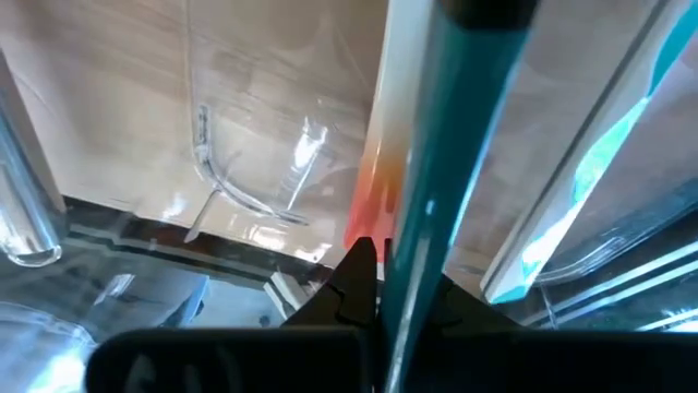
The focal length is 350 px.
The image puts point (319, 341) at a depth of 3.5 cm.
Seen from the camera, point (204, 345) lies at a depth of 3.4 cm.
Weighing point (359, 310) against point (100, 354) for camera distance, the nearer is point (100, 354).
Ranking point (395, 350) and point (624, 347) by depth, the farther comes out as point (395, 350).
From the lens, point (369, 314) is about 6.3 cm away.
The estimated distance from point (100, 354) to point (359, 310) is 4.0 cm.
